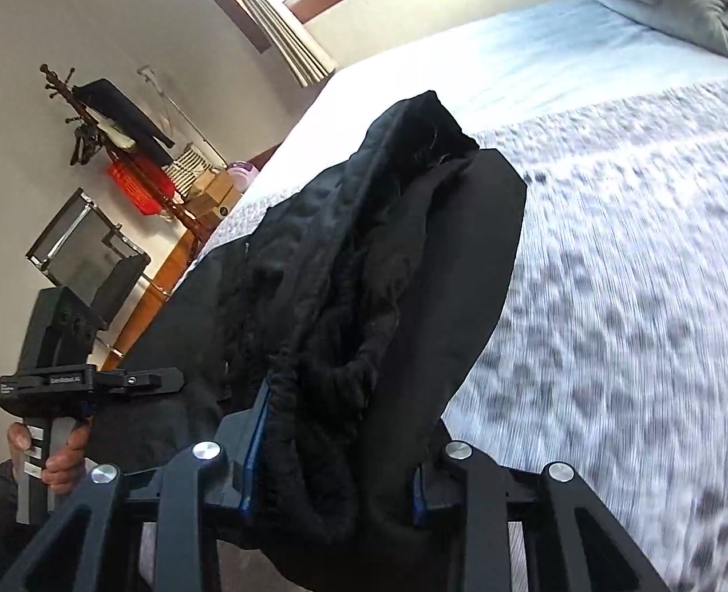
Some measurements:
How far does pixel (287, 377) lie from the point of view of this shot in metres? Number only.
0.10
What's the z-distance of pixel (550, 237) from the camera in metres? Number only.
0.33
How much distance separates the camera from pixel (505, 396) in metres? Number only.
0.26
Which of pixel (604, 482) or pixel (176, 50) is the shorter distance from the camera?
pixel (604, 482)
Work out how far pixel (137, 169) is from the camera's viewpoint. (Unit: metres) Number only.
1.87
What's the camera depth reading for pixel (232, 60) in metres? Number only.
2.00
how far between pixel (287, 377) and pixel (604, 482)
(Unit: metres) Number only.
0.23
